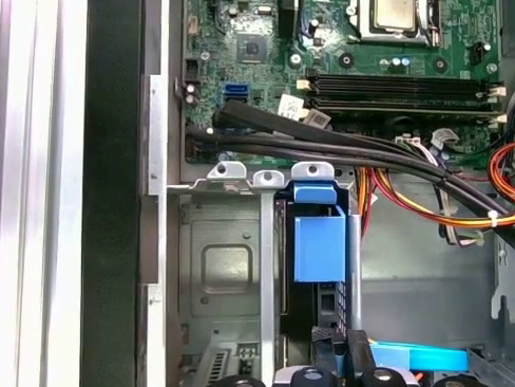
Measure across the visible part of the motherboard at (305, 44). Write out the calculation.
Actual size ≈ 24.5 cm
Edges: (185, 44), (497, 44)
Size in the image = 497 - 185 = 312 px
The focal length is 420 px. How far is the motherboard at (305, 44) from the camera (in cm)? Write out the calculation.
Depth = focal length * actual size / size in the image = 420 * 24.5 / 312 = 33.0 cm
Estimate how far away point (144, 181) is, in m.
0.150
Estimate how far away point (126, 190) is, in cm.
14.4
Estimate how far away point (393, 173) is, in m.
0.334
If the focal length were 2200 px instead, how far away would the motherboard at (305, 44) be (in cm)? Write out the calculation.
Depth = focal length * actual size / size in the image = 2200 * 24.5 / 312 = 172.8 cm
